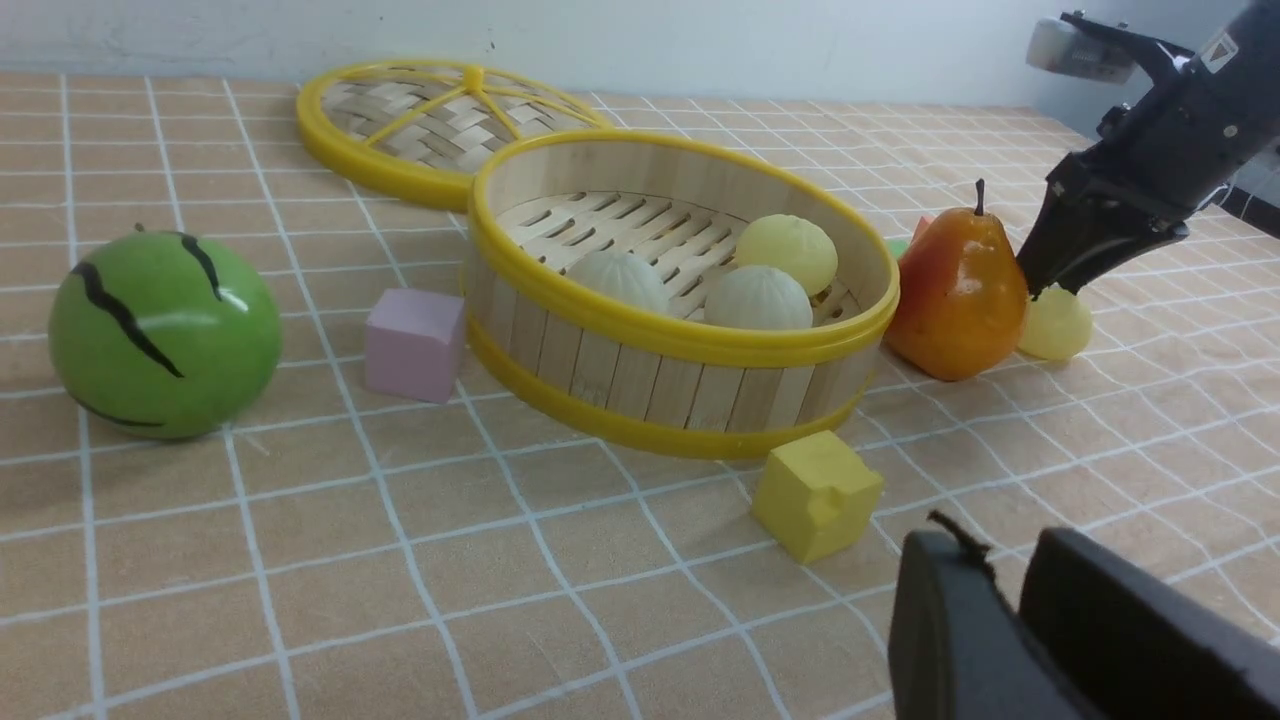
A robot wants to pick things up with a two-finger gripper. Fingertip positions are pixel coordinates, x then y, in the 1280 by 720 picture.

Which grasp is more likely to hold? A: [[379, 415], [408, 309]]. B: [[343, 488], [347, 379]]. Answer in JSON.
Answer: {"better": "A", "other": "finger_hits_object"}

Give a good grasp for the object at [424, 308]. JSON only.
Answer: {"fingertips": [[343, 351], [464, 398]]}

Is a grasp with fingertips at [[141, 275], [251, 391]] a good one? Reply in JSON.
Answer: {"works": true}

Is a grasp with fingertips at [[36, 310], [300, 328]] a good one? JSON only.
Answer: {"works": true}

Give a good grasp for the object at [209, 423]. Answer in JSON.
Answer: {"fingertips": [[51, 378], [282, 294]]}

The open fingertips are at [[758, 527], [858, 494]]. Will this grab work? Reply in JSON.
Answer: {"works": true}

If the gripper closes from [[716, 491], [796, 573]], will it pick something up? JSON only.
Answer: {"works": false, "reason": "slips"}

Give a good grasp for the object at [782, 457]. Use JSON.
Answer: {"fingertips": [[726, 506], [895, 543]]}

